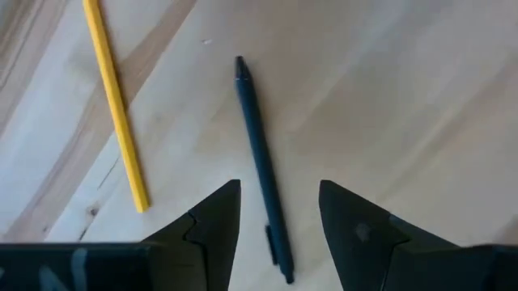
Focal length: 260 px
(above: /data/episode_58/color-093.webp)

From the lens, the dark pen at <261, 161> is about 15.3 cm away.
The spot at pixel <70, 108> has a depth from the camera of 15.6 cm.
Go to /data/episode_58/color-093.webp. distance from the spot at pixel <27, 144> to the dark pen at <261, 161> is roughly 14.9 cm
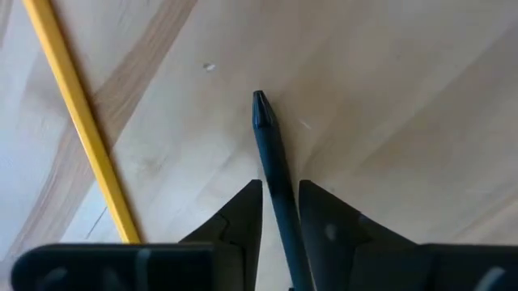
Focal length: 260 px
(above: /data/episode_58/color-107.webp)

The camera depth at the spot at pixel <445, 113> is 9.5 cm.
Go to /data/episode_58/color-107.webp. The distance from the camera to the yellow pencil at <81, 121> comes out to 10.9 cm.
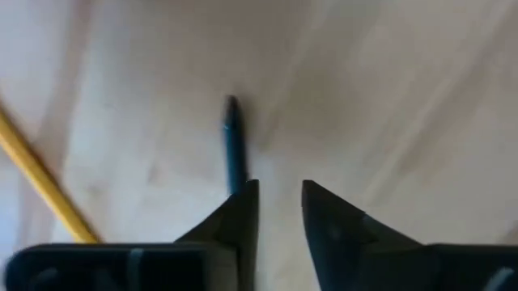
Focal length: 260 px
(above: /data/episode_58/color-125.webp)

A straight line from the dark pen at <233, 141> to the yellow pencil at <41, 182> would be 11.1 cm long.
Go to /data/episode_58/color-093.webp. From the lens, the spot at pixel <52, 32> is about 14.6 cm away.
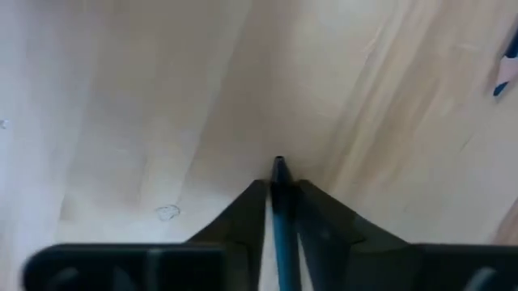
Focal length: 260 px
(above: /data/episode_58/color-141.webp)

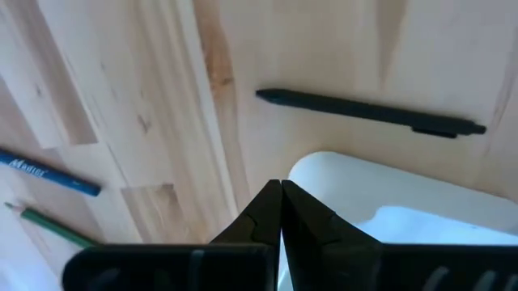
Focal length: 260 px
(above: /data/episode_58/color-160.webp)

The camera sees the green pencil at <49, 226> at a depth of 21.4 cm.
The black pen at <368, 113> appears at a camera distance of 16.2 cm.
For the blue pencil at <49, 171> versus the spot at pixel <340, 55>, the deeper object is the blue pencil at <49, 171>.
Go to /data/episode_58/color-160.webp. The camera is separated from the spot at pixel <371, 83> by 15.9 cm.
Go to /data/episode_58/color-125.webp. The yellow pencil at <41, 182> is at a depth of 14.2 cm.
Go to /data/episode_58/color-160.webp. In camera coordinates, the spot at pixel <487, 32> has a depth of 14.4 cm.
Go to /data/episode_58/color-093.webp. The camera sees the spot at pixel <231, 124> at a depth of 15.1 cm.
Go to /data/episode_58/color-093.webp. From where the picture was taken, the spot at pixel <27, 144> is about 16.4 cm away.
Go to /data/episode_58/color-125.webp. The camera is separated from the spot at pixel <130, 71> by 11.7 cm.
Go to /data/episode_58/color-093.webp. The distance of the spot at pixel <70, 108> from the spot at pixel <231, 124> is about 9.8 cm.
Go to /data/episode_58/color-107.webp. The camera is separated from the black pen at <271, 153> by 10.1 cm.
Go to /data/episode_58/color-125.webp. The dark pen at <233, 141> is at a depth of 12.5 cm.
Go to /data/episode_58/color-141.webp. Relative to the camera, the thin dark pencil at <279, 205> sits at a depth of 9.2 cm.
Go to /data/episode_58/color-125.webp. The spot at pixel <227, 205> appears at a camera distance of 7.9 cm.
